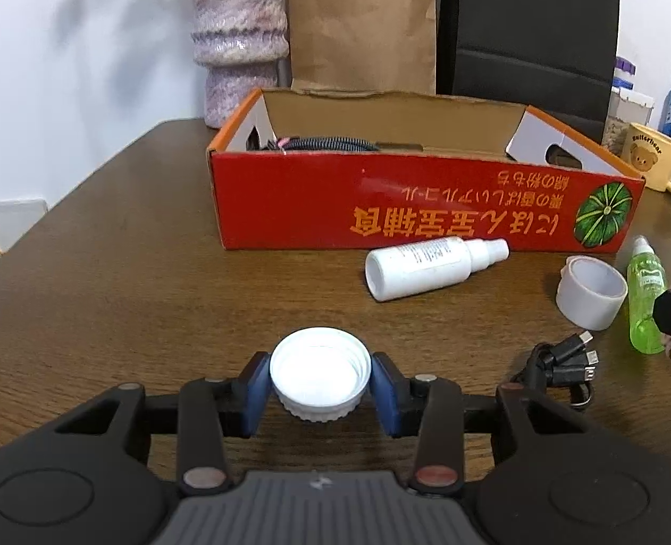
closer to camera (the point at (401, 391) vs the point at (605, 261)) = point at (401, 391)
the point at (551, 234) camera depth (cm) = 26.5
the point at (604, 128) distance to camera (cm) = 46.7
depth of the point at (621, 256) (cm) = 27.9
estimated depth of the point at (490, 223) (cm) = 25.7
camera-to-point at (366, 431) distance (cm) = 15.8
